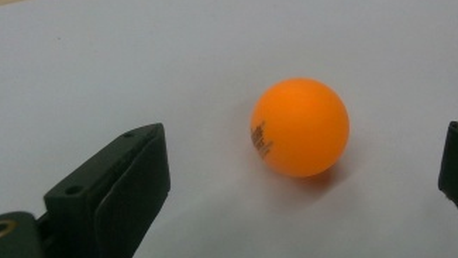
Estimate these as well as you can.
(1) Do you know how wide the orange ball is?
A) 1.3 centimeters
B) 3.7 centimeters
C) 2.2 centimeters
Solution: B
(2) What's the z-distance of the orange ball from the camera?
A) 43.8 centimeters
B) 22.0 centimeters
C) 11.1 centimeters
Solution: C
